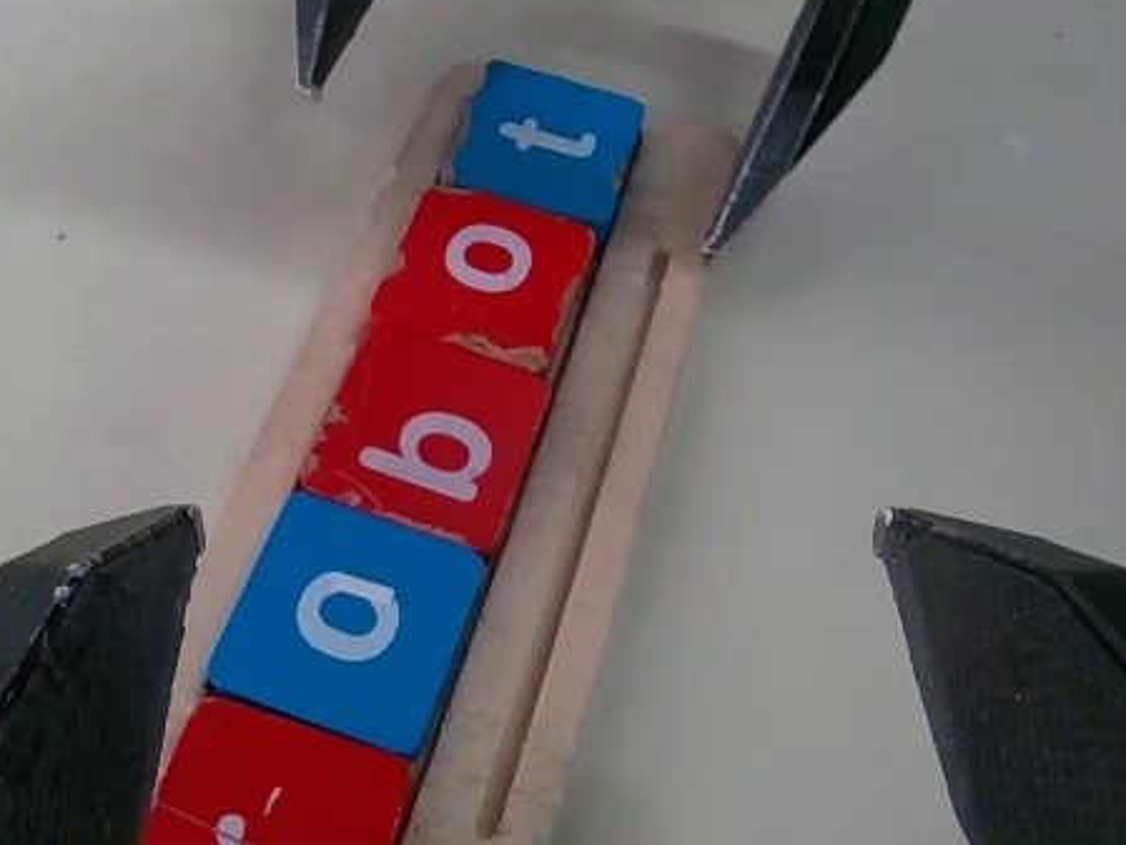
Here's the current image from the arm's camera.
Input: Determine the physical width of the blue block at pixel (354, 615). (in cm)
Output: 3.1 centimetres
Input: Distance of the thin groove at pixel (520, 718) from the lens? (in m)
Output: 0.136 metres
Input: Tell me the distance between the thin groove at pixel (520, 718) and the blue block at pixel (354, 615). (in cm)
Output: 2.7 centimetres
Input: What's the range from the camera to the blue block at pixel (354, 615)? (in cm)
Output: 13.4 centimetres
